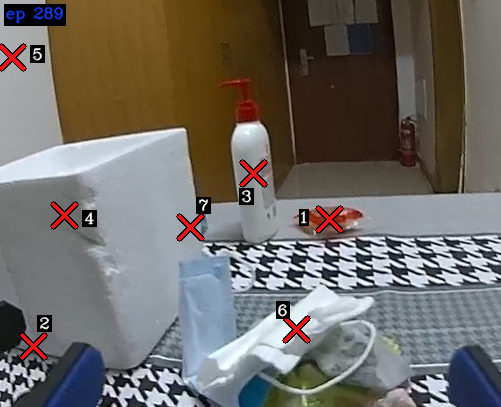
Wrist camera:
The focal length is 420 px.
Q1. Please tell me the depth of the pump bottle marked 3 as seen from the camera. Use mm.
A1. 489 mm

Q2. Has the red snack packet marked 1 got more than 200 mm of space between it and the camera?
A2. yes

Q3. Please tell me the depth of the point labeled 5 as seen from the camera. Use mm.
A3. 1388 mm

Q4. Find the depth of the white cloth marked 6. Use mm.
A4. 211 mm

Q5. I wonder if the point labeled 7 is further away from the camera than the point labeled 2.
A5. yes

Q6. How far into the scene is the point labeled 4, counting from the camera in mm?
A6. 264 mm

